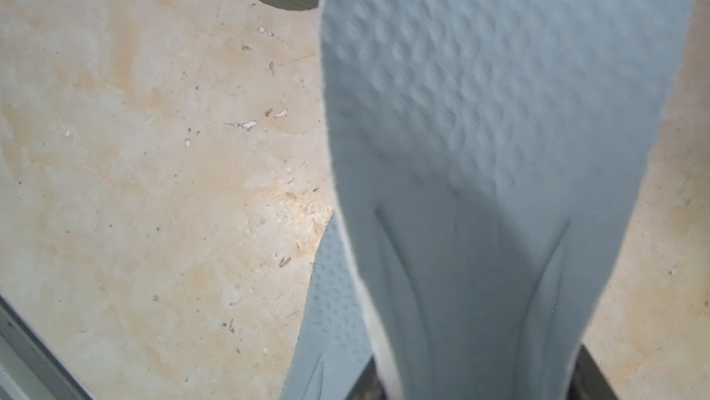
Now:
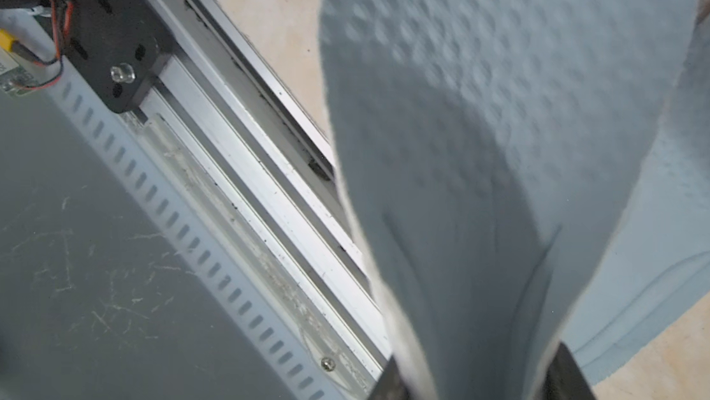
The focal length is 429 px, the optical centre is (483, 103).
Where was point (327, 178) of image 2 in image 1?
out of view
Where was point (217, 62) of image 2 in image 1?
out of view
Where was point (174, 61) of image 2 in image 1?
out of view
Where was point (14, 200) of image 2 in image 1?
out of view
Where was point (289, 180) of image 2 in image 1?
out of view
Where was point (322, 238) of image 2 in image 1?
out of view
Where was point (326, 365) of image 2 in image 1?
out of view
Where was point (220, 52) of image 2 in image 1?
out of view
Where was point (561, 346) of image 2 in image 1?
on the gripper
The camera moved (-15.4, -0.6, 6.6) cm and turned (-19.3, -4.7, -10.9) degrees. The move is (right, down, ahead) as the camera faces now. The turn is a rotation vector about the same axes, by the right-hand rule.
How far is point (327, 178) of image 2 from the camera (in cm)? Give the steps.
Match in image 1: out of view, so can't triangulate
Estimated depth ≈ 26.6 cm
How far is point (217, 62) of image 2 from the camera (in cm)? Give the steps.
Match in image 1: out of view, so can't triangulate
Estimated depth ≈ 25.9 cm
